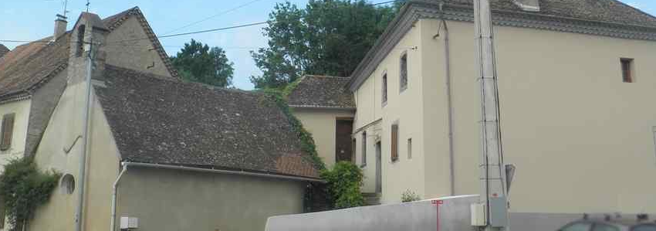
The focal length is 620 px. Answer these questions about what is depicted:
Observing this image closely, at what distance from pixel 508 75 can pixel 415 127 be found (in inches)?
137

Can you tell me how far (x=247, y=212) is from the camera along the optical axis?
805 inches

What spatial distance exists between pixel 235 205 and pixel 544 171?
997 centimetres

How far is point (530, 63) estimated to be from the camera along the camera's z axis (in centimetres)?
2066

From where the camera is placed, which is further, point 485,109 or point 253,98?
point 253,98

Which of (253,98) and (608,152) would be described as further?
(253,98)

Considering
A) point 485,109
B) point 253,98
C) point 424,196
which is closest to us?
point 485,109

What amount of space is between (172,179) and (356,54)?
85.5ft

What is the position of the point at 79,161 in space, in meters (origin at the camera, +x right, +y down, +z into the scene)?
(-7.92, 1.48, 19.49)

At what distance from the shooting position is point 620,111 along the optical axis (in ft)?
69.2

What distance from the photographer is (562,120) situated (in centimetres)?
2050

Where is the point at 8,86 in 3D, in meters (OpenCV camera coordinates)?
(-13.96, -1.24, 26.51)

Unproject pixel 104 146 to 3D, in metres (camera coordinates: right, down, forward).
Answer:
(-6.93, 0.96, 18.95)

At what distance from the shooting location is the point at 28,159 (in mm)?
22066

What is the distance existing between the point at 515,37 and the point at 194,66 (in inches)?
1366

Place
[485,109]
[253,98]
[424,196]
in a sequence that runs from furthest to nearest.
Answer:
[253,98]
[424,196]
[485,109]

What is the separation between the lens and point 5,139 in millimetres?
24651

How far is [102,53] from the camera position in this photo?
830 inches

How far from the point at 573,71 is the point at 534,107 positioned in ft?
6.90

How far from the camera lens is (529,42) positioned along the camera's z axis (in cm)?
2087

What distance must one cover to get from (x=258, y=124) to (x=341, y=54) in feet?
66.2

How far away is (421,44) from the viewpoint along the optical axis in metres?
20.0

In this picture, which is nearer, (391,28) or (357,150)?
(391,28)
